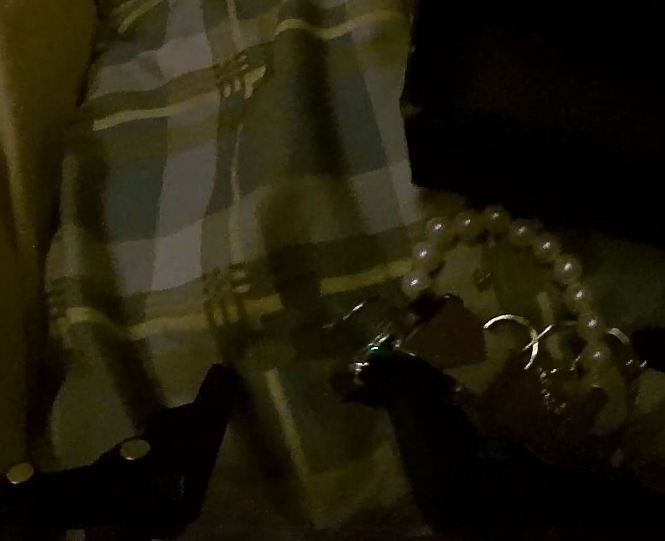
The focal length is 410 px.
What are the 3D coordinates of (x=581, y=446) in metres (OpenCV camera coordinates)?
(0.075, 0.053, 0.097)

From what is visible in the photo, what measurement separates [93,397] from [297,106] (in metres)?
0.11

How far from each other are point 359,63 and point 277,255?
75 mm

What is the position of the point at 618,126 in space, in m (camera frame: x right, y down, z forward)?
(0.101, -0.049, 0.110)

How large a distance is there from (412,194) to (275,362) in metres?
0.07

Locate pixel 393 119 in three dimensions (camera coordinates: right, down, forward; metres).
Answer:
(0.021, -0.050, 0.128)

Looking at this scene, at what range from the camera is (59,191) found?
0.14 metres

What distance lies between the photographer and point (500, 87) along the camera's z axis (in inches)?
4.77

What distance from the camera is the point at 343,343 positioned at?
120 mm

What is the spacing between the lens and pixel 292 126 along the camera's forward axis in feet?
0.38

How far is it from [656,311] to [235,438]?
0.14 metres

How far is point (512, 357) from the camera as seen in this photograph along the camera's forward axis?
4.41 inches

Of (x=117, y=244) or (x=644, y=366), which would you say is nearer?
(x=644, y=366)

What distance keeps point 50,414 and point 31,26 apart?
0.17 m

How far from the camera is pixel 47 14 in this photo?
13.3 centimetres

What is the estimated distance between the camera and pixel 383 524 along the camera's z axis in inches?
4.05

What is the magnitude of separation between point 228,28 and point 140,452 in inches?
6.04

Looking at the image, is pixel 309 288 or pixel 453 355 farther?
pixel 309 288

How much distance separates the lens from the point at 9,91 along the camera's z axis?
0.11 meters

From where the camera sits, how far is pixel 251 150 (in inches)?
4.64
